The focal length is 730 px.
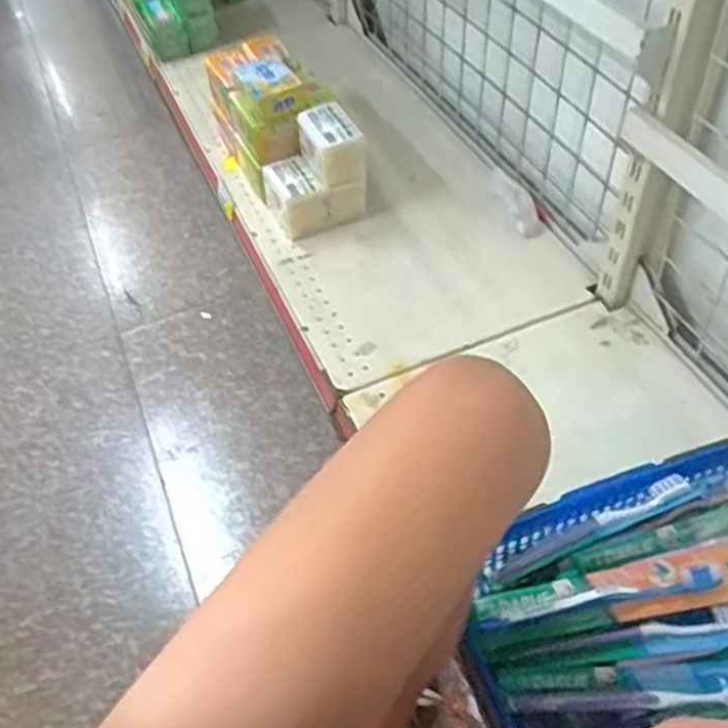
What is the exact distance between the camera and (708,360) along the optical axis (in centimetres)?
85.1

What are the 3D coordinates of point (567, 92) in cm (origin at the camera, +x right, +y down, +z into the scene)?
(25.9, -34.5, 93.4)

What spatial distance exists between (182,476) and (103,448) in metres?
0.137

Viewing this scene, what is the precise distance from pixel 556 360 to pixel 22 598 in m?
0.728

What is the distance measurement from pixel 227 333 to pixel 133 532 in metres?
0.366

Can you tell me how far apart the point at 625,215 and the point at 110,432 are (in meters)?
0.773

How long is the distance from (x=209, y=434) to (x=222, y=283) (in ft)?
1.146

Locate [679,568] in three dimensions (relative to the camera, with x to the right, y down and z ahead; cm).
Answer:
(24.4, 15.8, 56.7)

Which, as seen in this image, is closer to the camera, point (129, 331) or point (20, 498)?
point (20, 498)

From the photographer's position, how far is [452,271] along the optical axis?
3.218 feet

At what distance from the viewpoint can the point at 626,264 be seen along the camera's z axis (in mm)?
894

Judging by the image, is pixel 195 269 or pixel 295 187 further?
pixel 195 269

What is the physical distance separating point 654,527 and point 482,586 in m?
0.154

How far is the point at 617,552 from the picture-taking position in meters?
0.615

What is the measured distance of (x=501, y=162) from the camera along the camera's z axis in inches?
43.25

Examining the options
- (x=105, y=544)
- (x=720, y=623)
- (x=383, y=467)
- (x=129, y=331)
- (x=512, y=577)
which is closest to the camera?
(x=383, y=467)

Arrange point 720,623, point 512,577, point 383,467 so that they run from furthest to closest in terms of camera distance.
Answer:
point 512,577, point 720,623, point 383,467

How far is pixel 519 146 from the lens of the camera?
1.074m

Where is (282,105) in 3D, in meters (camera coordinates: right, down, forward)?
(-0.116, -0.365, 1.037)

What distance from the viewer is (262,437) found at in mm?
1062

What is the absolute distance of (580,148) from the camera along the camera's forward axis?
0.946 meters

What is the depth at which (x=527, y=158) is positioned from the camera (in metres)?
1.064

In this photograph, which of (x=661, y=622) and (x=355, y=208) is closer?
(x=661, y=622)
